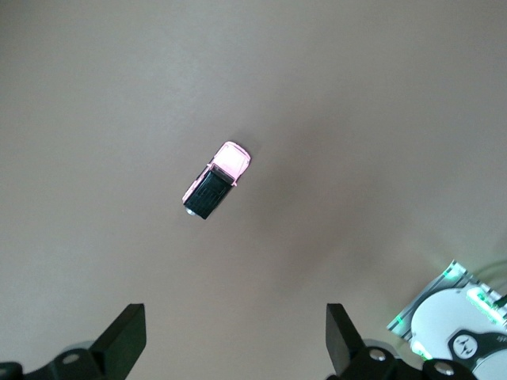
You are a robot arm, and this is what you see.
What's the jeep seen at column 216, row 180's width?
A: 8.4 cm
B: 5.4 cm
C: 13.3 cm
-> B
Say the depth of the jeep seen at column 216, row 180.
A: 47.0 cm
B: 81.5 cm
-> A
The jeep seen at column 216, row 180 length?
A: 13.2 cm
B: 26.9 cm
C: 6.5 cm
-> A
